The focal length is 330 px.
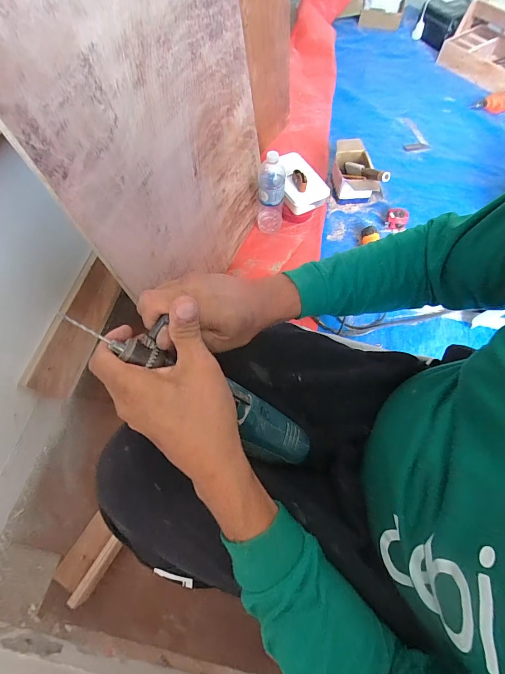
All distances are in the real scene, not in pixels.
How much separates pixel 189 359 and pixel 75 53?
0.44 metres

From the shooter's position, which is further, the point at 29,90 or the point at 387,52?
the point at 387,52

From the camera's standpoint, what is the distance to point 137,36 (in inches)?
18.86

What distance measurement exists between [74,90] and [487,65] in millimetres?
1736

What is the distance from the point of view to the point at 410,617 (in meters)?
0.29

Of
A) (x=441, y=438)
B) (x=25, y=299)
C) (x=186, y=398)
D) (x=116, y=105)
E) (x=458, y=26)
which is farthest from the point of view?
(x=458, y=26)

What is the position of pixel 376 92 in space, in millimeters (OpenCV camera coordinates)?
(511, -1004, 1339)

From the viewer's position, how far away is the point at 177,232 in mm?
717

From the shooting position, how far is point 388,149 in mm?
1191

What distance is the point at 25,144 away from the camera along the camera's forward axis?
15.62 inches

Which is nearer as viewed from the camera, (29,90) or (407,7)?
(29,90)

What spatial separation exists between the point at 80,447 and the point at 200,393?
64.0cm

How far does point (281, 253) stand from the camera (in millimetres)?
1008

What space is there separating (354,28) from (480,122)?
77.8cm

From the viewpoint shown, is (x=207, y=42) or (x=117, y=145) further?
(x=207, y=42)

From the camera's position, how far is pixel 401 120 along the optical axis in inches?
49.83

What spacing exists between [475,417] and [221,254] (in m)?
0.74

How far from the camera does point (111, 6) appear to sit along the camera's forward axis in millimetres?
435

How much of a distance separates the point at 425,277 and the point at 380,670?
0.35 m

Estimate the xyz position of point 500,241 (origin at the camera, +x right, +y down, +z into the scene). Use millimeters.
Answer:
(230, -88, 301)

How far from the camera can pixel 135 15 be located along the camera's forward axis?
465 mm

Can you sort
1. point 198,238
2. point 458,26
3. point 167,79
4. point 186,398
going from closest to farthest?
point 186,398, point 167,79, point 198,238, point 458,26

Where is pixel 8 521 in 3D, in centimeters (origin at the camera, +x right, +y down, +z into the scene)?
(-50.3, 38.0, 68.9)
